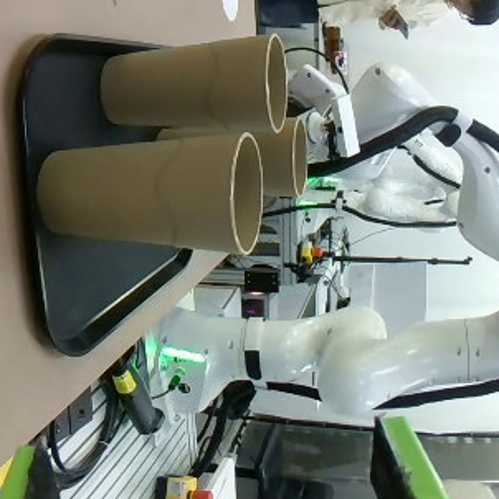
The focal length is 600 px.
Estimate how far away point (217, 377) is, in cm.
101.7
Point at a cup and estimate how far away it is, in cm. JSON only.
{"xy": [223, 85], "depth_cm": 47.6}
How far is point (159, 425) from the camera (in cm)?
95.4
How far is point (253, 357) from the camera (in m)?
1.01
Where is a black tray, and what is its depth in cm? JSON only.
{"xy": [88, 283], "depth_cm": 53.5}
